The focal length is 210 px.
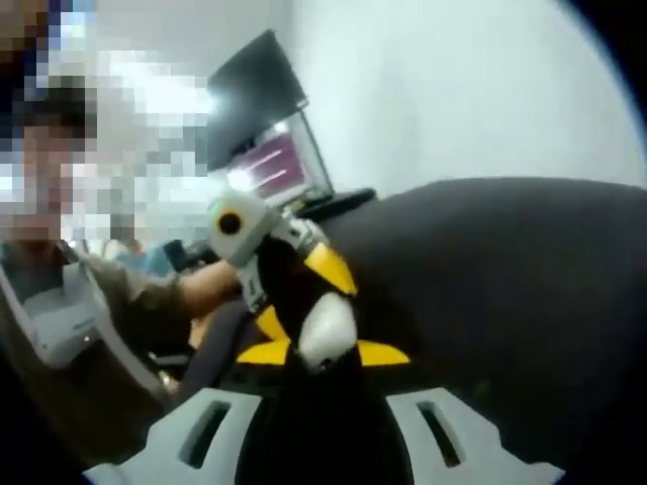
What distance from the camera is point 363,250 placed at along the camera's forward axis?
0.298 metres

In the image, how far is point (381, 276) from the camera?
0.671 ft

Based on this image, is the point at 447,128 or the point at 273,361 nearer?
the point at 273,361

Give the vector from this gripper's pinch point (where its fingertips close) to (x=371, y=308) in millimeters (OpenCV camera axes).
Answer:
(26, -4, 33)

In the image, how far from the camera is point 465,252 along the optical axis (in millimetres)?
177

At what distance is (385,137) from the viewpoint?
90.8 cm

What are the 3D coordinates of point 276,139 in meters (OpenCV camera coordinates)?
(-0.175, -0.381, 0.711)

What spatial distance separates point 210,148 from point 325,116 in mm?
1063

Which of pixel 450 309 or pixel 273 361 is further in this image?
pixel 450 309

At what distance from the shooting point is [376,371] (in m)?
0.075

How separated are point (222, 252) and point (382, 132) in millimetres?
968

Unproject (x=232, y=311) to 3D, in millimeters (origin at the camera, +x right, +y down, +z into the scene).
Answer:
(-119, 89, 249)

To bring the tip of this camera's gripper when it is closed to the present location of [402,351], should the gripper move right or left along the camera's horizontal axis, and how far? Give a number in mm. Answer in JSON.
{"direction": "right", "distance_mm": 34}

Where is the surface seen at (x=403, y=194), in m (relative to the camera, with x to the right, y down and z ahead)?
(0.260, -0.159, 0.650)

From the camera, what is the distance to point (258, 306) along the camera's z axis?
0.559ft

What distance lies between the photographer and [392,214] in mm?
436

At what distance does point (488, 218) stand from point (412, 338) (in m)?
0.216

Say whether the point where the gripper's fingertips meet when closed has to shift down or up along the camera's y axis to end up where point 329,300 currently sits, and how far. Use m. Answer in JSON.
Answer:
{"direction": "up", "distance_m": 0.021}

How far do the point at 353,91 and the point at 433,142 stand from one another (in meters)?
0.602

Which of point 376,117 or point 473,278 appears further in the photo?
point 376,117

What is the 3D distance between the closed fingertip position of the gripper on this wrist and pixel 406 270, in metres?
0.101

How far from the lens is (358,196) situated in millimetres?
1304

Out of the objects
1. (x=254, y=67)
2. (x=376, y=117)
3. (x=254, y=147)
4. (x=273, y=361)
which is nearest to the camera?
(x=273, y=361)

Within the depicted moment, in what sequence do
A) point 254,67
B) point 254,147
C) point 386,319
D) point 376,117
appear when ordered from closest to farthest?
point 386,319
point 254,67
point 254,147
point 376,117

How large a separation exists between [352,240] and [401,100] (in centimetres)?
67.5

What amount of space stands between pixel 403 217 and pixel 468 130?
39.3 cm

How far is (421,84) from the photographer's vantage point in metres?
0.514
